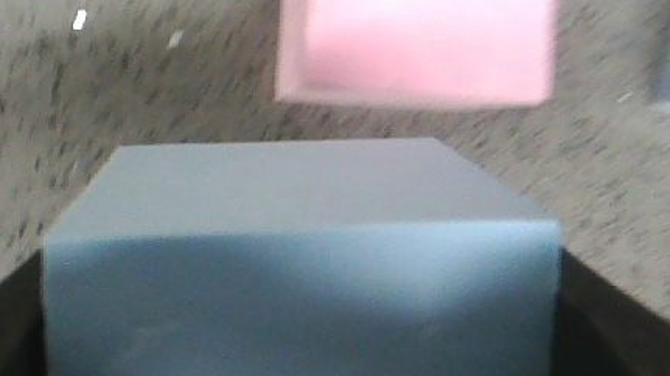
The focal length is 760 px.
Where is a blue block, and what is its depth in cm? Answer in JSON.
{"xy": [291, 323], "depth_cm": 9.0}
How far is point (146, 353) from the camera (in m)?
0.088
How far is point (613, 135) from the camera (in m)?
0.257
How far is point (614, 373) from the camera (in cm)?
8.0
